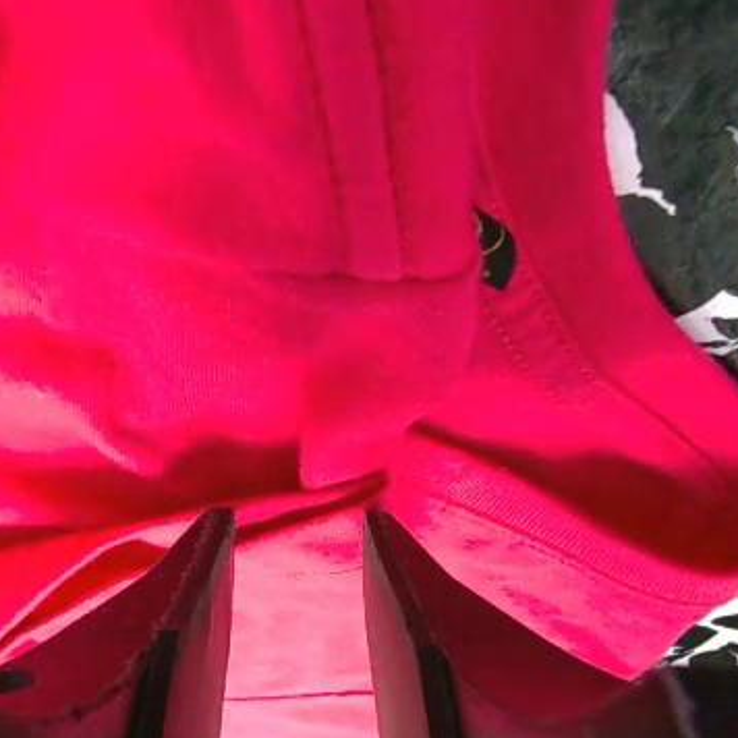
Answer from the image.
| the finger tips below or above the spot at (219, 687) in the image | above |
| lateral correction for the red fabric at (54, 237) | left |
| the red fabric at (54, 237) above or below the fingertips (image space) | above |
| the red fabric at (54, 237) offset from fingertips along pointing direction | 6 mm |
